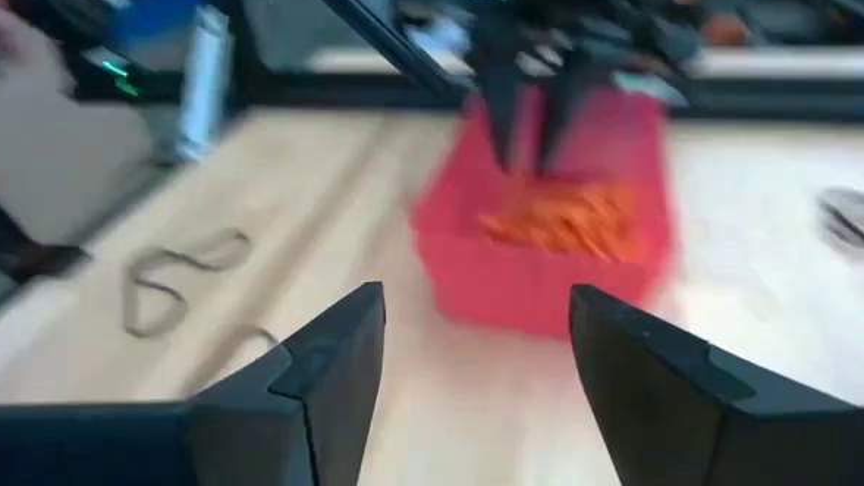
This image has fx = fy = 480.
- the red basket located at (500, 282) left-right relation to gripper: right
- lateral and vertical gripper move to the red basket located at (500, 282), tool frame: 0.022 meters right; 0.054 meters down
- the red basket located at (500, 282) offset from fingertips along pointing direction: 0.115 meters
